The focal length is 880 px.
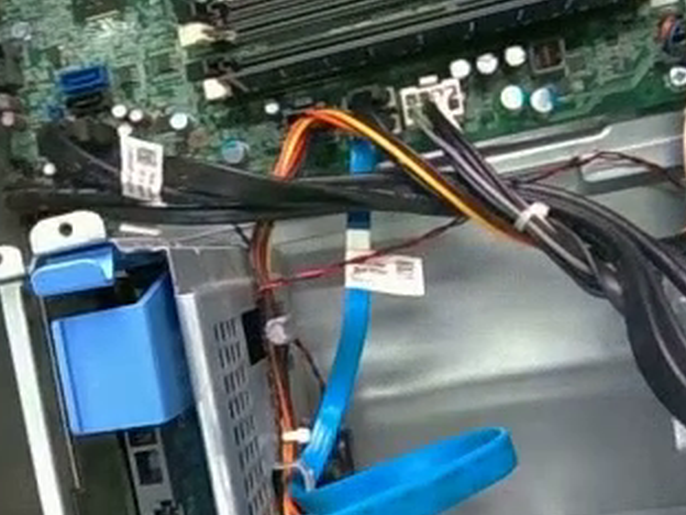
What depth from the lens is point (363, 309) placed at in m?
0.27

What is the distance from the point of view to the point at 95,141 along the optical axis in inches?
12.27

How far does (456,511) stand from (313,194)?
14.8cm

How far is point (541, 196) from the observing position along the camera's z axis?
0.27m

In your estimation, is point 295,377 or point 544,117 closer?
point 295,377

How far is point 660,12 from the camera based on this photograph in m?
0.31

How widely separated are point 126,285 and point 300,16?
153mm

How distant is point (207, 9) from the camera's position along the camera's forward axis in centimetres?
30.9

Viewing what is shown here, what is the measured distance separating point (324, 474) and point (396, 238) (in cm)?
7.6

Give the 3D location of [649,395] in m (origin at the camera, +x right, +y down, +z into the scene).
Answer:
(0.108, 0.050, 0.328)

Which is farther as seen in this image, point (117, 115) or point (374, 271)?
point (117, 115)

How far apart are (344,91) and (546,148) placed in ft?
0.24

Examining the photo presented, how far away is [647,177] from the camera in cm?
31.9

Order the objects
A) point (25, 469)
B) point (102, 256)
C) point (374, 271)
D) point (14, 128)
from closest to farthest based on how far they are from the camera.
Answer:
point (102, 256) → point (374, 271) → point (25, 469) → point (14, 128)

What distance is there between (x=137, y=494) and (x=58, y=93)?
193mm

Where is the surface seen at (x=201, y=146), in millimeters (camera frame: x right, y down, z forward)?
(-52, -41, 321)

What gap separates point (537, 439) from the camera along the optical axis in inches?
13.09

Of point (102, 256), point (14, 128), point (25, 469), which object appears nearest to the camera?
point (102, 256)

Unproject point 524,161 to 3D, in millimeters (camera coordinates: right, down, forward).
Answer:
(62, -33, 318)

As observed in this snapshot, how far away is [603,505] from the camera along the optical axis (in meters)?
0.33

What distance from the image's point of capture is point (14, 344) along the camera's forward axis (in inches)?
7.42

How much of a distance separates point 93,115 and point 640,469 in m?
0.24

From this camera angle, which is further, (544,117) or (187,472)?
(544,117)
